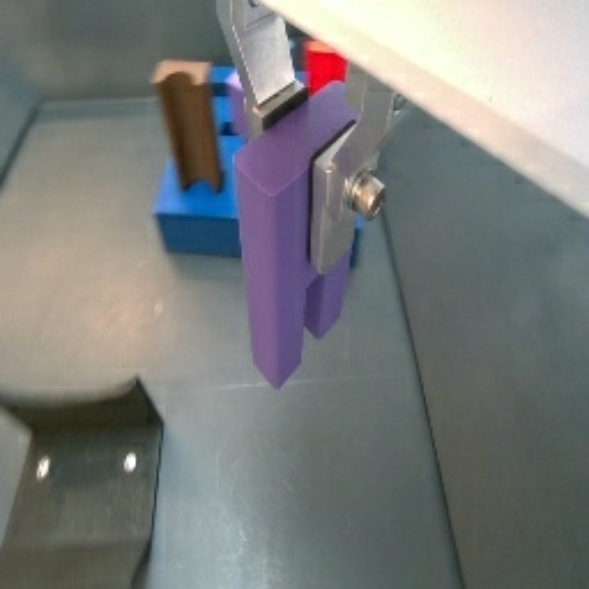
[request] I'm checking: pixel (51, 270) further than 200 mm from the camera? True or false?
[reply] True
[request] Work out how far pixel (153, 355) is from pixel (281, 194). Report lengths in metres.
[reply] 0.295
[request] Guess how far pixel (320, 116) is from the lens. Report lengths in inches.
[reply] 5.2
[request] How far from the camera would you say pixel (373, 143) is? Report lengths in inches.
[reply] 4.3
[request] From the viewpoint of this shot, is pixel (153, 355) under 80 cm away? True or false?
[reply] True
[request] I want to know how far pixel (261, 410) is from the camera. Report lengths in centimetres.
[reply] 34.6
